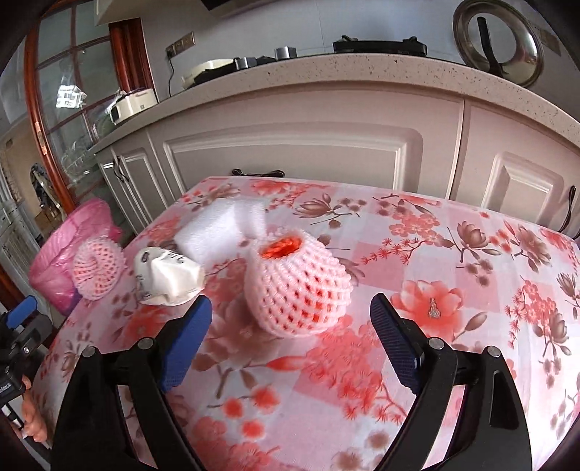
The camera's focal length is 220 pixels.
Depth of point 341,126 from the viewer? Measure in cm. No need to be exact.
Estimated at 31 cm.
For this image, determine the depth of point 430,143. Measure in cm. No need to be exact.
Approximately 26 cm.
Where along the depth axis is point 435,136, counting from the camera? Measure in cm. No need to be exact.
It's about 25 cm away.
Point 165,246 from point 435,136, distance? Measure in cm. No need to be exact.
Around 42 cm, point to point.
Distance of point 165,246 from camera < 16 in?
Yes
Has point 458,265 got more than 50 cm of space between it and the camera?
No
